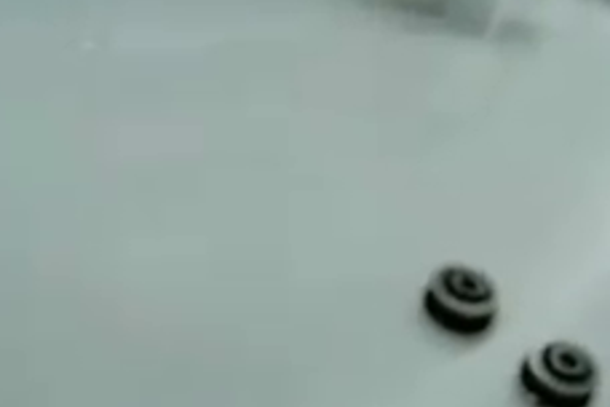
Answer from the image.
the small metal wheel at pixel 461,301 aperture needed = 1.6 inches
